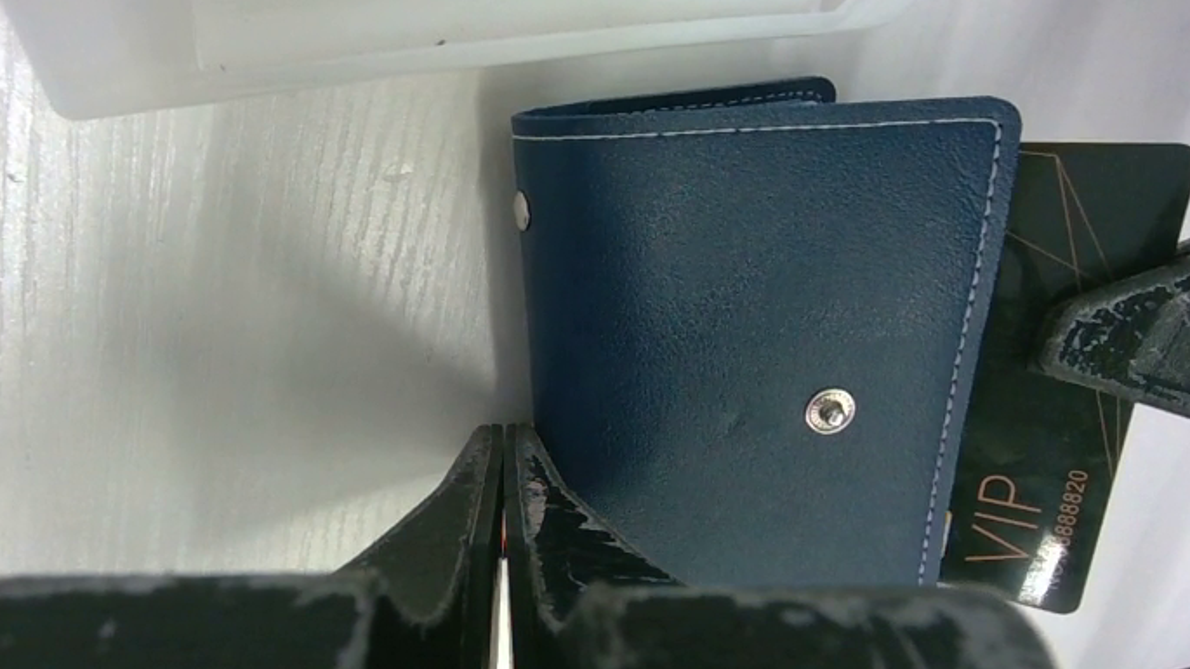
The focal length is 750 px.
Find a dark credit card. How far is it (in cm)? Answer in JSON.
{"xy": [1100, 193], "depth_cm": 11.7}
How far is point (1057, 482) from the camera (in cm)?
13.0
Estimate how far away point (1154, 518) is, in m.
0.30
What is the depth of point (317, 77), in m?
0.12
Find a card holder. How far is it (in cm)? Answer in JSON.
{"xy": [763, 223], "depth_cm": 11.8}
